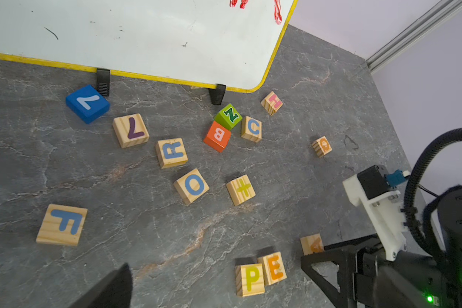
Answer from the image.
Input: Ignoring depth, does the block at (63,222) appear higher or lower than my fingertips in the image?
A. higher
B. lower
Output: A. higher
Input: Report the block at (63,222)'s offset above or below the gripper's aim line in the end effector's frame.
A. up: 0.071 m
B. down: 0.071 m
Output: B. down: 0.071 m
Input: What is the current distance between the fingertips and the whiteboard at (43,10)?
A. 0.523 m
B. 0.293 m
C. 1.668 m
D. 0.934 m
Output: B. 0.293 m
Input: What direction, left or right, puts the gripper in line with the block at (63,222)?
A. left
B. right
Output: A. left
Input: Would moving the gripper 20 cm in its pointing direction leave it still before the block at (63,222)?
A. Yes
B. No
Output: B. No
